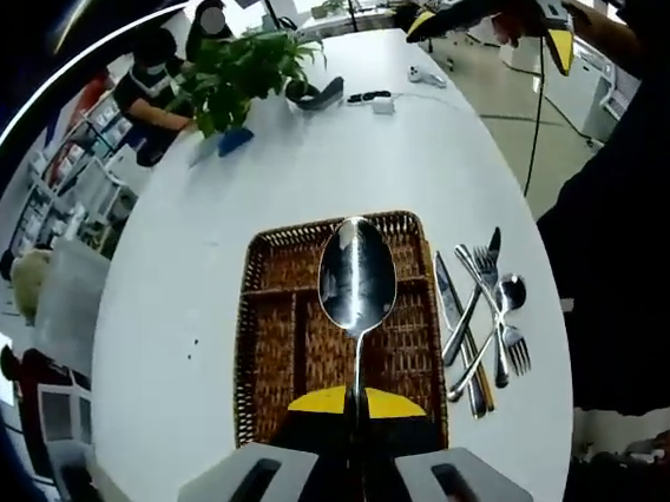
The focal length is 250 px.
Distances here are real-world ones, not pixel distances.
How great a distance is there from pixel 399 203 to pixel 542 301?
0.902ft

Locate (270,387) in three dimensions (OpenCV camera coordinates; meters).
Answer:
(-0.094, 0.187, 0.303)

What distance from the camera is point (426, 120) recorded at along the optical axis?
19.31 inches

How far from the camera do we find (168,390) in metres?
0.35

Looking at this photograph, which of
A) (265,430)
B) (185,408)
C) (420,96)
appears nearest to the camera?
(265,430)

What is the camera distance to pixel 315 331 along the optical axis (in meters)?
0.33

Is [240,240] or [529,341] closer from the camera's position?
[529,341]

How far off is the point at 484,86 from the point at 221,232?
260.8 cm

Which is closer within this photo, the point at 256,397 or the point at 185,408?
the point at 256,397

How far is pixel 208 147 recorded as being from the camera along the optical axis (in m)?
0.72

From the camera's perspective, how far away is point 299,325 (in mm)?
315

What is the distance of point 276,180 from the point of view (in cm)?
51.2

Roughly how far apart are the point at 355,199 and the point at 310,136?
0.26 m

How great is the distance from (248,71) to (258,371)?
1.879 ft

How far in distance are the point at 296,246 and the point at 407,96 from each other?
515 millimetres

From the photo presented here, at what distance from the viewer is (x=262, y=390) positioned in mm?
303

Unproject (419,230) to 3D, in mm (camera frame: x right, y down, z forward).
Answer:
(106, -27, 302)

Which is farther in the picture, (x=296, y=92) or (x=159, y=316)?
(x=296, y=92)

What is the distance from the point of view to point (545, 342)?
23.1 centimetres

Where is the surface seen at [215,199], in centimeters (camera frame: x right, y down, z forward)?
(-29.5, -12.8, 55.4)

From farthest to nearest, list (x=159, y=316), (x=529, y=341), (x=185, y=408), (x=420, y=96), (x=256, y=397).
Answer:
(x=420, y=96), (x=159, y=316), (x=185, y=408), (x=256, y=397), (x=529, y=341)

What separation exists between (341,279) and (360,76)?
2.757 feet

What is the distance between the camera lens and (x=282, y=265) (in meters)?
0.39
